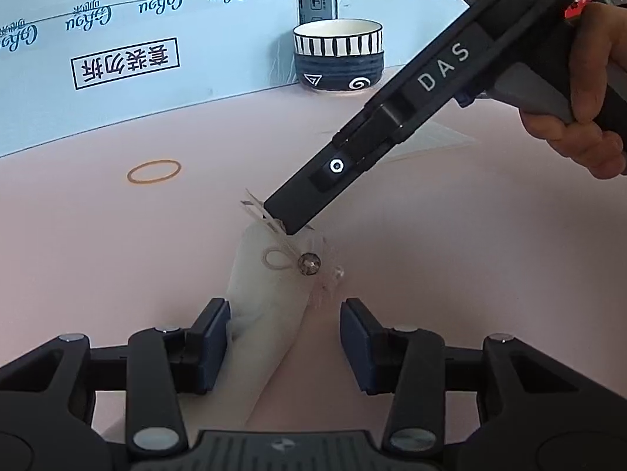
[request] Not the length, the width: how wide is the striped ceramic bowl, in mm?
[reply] 107 mm
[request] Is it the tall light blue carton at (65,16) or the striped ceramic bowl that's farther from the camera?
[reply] the striped ceramic bowl
